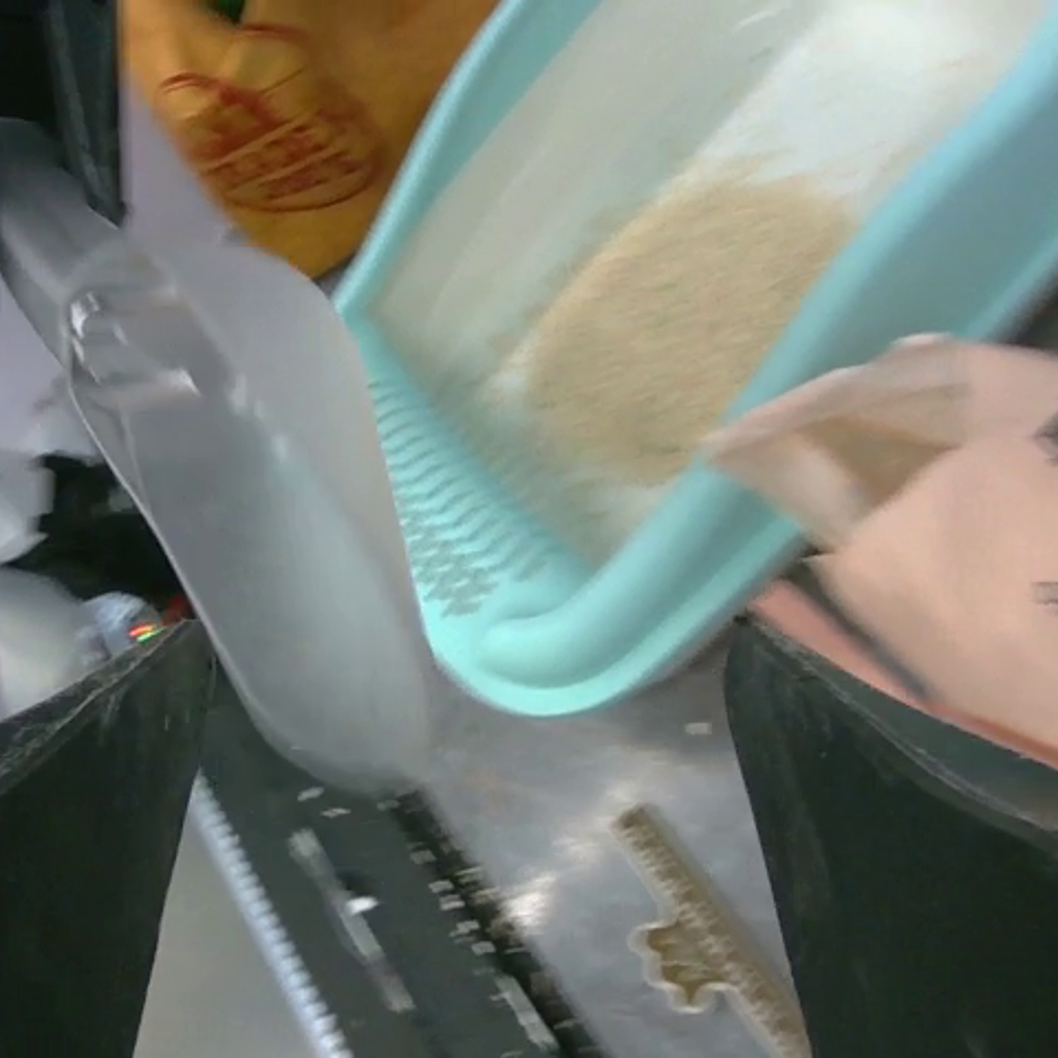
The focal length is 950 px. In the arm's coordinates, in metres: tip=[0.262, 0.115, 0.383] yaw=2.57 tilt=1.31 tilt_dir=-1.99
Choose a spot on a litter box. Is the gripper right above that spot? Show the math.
Litter box: pixel (986, 115)
Spot straight below the gripper: (873, 818)
Offset right in the picture ≈ 0.105 m
Offset up in the picture ≈ 0.239 m
Picture right, in the arm's axes = (cos(yaw), sin(yaw)) = (cos(2.57), sin(2.57)) = (-0.841, 0.541)
Picture up, in the arm's axes = (-sin(yaw), cos(yaw)) = (-0.541, -0.841)
Move = offset right × picture right + offset up × picture up = 0.105 × (-0.841, 0.541) + 0.239 × (-0.541, -0.841) = (-0.218, -0.144) m
Target = tip + move = (0.262, 0.115) + (-0.218, -0.144) = (0.044, -0.029) m
Length of the move = √((-0.218)² + (-0.144)²) = 0.261 m
Lined up (within 0.02 m)? 0.261 ≥ 0.02, so no
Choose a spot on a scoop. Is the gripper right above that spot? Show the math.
Scoop: pixel (192, 331)
Spot straight below the gripper: (873, 818)
Offset right in the picture ≈ -0.039 m
Offset up in the picture ≈ 0.056 m
Picture right, in the arm's axes = (cos(yaw), sin(yaw)) = (cos(2.57), sin(2.57)) = (-0.841, 0.541)
Picture up, in the arm's axes = (-sin(yaw), cos(yaw)) = (-0.541, -0.841)
Move = offset right × picture right + offset up × picture up = -0.039 × (-0.841, 0.541) + 0.056 × (-0.541, -0.841) = (0.003, -0.068) m
Target = tip + move = (0.262, 0.115) + (0.003, -0.068) = (0.265, 0.047) m
Length of the move = √(0.003² + (-0.068)²) = 0.068 m
Lined up (within 0.02 m)? 0.068 ≥ 0.02, so no
